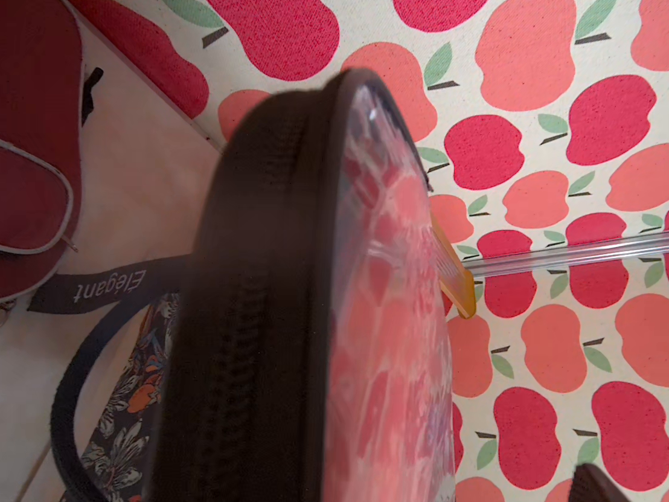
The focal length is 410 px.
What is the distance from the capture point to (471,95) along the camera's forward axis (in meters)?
0.58

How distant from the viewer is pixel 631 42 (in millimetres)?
478

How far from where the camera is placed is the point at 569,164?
67.9cm

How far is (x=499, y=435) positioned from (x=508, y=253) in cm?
39.8

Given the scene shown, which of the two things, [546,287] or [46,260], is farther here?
[546,287]

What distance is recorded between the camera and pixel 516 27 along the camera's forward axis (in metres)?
0.48

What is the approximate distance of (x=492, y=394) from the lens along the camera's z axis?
0.87 meters

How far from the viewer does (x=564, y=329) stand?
0.85 metres

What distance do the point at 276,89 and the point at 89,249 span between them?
0.30m

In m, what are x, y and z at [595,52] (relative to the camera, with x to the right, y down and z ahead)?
(0.350, -0.251, 0.495)

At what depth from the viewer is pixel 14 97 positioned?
0.40m

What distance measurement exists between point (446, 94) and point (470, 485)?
2.401 feet

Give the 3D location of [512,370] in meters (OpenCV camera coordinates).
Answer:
(0.407, 0.257, 0.867)

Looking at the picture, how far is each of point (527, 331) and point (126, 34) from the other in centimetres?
88.4

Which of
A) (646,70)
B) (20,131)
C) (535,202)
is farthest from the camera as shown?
(535,202)

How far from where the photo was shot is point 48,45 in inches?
16.83

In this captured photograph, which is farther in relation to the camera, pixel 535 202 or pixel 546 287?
pixel 546 287

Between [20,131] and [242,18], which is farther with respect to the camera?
[242,18]

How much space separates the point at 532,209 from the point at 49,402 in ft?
2.64

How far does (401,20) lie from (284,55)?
0.16m

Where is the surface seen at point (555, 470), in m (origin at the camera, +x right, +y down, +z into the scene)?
(0.448, 0.417, 0.750)

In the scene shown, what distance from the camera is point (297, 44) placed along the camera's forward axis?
1.767 feet

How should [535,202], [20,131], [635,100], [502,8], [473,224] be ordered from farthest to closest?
[473,224] > [535,202] > [635,100] > [502,8] > [20,131]
